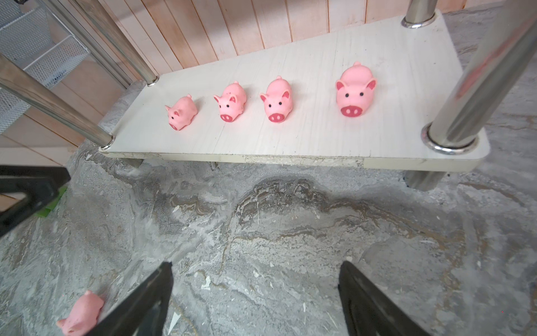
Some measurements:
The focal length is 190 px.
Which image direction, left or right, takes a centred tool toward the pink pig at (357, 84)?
right
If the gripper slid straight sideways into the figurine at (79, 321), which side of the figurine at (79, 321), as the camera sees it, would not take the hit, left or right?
left
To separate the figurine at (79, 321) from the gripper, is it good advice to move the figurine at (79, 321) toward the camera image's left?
yes
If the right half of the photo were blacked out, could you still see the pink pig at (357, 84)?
no
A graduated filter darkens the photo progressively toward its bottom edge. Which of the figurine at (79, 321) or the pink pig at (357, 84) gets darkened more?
the figurine
